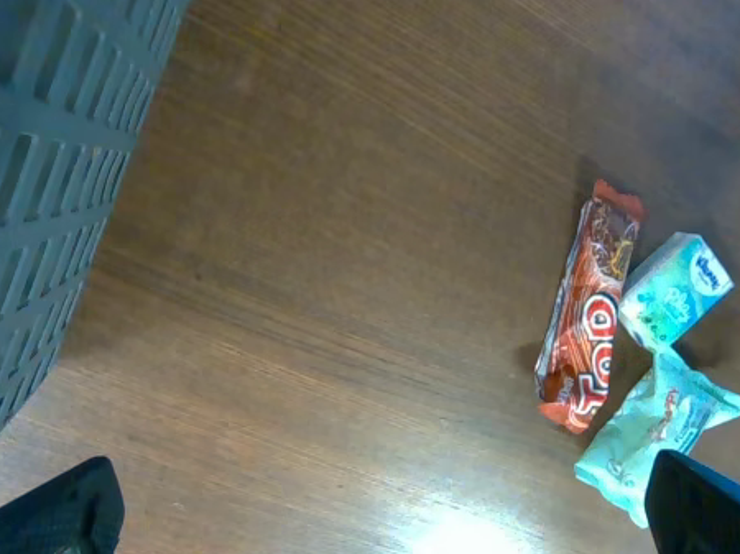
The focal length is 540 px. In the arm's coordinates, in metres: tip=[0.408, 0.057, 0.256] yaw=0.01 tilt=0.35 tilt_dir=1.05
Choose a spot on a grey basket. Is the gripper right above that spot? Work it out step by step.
Grey basket: at (9, 86)
Where the gripper would land: (314, 283)
Error right in the image ≈ -0.080 m
Error up in the image ≈ 0.077 m
Image right, in the arm's axes = (cos(yaw), sin(yaw)) = (cos(0.01), sin(0.01)) = (1.000, 0.010)
Image up, in the arm's axes = (-sin(yaw), cos(yaw)) = (-0.010, 1.000)
Move = error right × image right + error up × image up = -0.080 × (1.000, 0.010) + 0.077 × (-0.010, 1.000) = (-0.081, 0.076) m
New position = tip + move = (0.408, 0.057) + (-0.081, 0.076) = (0.327, 0.133) m
Length of the move = √((-0.081)² + 0.076²) = 0.111 m
Lined up (within 0.02 m)? 0.111 ≥ 0.02, so no
